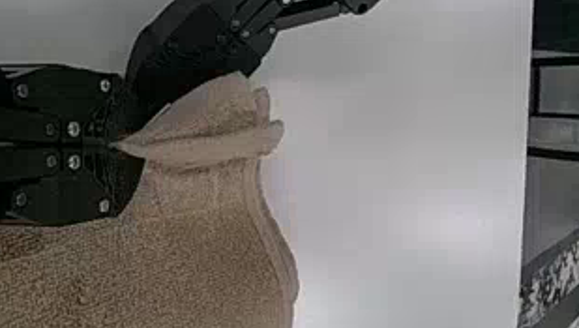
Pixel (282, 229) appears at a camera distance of 32.4 cm.
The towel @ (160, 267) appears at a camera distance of 23.5 cm.
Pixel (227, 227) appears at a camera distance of 26.0 cm.
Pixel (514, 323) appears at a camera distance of 62.5 cm.
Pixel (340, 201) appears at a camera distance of 36.1 cm.
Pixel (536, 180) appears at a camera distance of 268.3 cm.
